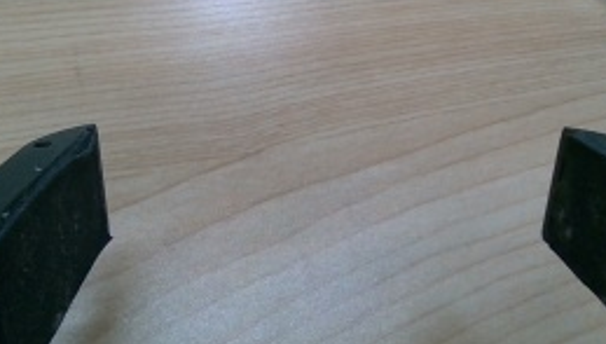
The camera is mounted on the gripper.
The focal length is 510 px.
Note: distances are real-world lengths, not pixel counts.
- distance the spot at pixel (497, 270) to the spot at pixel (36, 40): 14.1 centimetres
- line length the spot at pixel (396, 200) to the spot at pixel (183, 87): 6.7 centimetres
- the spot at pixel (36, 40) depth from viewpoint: 14.3 centimetres
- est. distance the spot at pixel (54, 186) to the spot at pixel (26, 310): 1.8 centimetres
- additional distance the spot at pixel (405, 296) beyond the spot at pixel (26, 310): 5.2 centimetres
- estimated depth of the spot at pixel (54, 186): 7.4 centimetres
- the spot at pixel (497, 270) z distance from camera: 12.8 centimetres
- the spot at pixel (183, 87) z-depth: 14.3 centimetres
